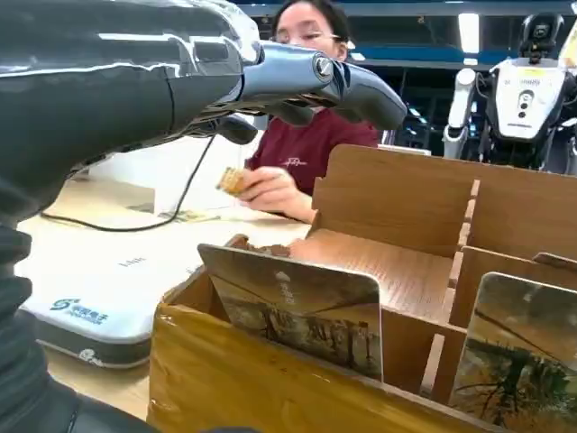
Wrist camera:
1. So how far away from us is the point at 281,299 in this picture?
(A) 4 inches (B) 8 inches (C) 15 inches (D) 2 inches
(A) 4 inches
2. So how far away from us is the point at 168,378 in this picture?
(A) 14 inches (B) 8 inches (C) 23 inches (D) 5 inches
(D) 5 inches
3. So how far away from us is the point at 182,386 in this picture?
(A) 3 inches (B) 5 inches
(B) 5 inches
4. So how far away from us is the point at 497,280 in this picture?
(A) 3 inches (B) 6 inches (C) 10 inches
(A) 3 inches
